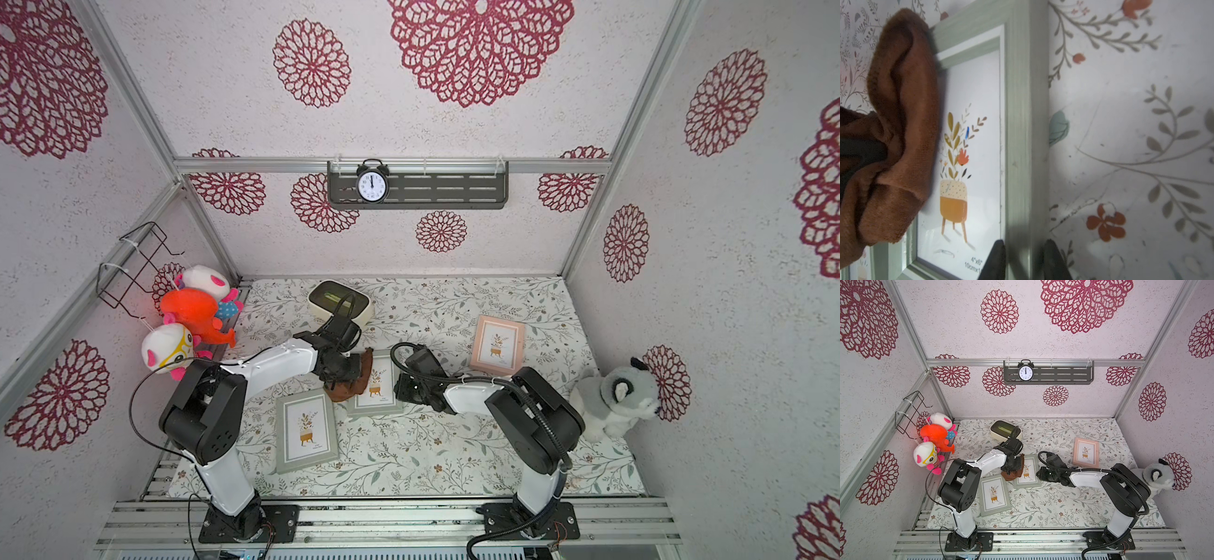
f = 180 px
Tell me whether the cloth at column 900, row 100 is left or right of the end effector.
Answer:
Left.
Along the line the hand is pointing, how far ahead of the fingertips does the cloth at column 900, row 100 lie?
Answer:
Roughly 72mm.
